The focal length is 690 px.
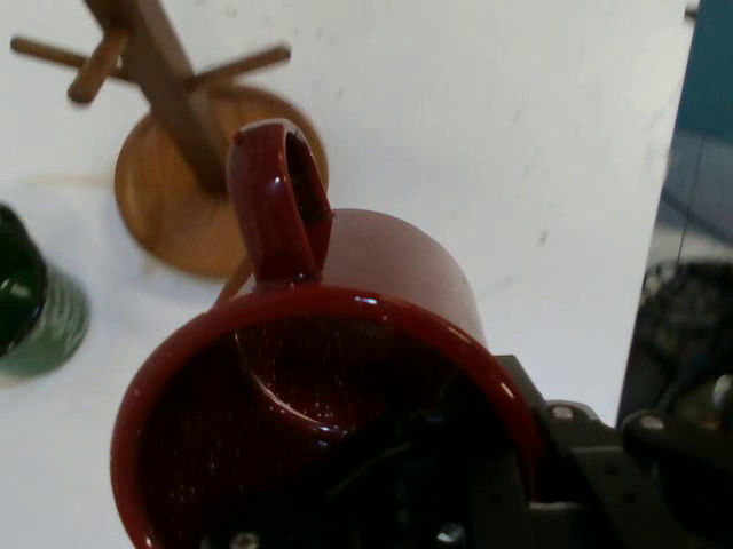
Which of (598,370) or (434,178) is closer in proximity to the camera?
(598,370)

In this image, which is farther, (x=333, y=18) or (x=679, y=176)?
(x=679, y=176)

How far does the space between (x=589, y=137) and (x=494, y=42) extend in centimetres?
10.4

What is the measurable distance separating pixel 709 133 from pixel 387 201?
783mm

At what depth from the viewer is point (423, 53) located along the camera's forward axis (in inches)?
20.82

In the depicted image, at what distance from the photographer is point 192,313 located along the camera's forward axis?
1.550 feet

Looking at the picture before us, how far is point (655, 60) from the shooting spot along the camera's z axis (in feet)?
1.706

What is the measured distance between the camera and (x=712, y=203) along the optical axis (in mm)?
1036

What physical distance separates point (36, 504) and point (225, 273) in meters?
0.185

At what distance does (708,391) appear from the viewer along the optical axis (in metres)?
0.804

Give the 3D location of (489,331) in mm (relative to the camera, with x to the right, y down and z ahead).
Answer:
(81, 38, 460)

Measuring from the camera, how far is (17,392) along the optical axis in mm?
460

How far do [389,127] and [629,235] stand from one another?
0.185 meters

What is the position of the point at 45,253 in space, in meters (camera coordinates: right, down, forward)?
(-0.226, -0.014, 0.490)

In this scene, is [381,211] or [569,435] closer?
[569,435]

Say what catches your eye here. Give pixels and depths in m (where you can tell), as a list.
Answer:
- red mug (331, 390)
- green mug (34, 304): 0.401 m

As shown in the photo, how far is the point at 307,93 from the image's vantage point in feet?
1.710

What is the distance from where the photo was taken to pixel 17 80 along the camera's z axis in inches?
21.11
